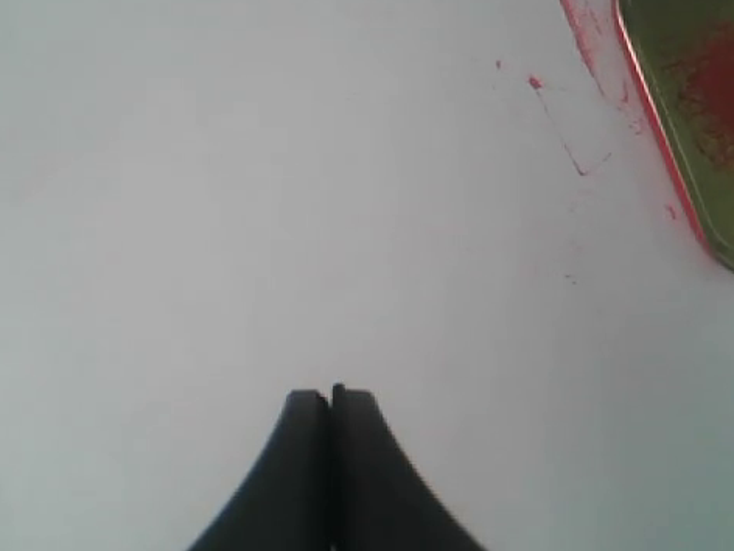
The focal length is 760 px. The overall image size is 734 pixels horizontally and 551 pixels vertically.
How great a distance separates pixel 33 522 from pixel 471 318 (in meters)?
0.16

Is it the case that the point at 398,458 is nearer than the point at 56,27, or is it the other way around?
the point at 398,458

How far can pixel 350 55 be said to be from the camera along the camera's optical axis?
275 millimetres

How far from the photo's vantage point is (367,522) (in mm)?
81

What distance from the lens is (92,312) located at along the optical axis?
0.840ft

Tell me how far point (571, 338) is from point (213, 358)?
12.9 centimetres

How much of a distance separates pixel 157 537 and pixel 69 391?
0.06 metres

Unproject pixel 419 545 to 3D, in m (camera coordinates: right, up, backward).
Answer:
(0.005, -0.026, -0.077)

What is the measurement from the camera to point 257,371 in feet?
0.87

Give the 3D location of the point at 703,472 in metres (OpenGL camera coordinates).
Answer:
(0.122, -0.071, -0.293)

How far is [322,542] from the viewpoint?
0.282 ft

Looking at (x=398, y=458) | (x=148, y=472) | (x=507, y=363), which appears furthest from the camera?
(x=507, y=363)

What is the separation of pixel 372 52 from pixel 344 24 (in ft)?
0.05

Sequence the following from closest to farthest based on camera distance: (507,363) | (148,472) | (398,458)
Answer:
(398,458) < (148,472) < (507,363)

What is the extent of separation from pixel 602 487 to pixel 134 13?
23.7cm

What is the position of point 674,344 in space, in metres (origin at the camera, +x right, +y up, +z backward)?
(0.113, -0.025, -0.294)

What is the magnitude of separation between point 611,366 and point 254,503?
0.23 metres

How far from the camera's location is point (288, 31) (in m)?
0.27

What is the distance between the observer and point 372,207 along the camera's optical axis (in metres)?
0.28

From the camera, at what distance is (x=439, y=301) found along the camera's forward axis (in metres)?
0.28

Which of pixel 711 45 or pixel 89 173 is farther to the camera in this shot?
pixel 711 45

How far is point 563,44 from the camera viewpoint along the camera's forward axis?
11.40 inches

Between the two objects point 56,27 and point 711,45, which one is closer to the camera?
point 56,27
